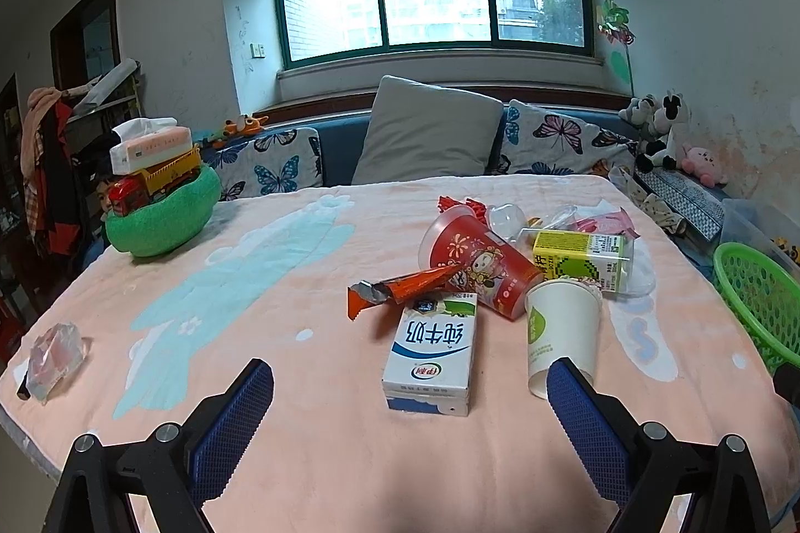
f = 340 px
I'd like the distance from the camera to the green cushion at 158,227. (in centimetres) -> Roughly 46cm.
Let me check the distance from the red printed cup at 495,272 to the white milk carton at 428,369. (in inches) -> About 5in, straight-line.
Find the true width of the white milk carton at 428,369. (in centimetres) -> Best guess: 6cm.
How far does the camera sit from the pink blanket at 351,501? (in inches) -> Its depth is about 8in.
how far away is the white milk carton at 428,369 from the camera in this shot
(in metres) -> Approximately 0.24m.
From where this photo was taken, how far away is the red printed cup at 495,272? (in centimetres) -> The depth is 31cm.
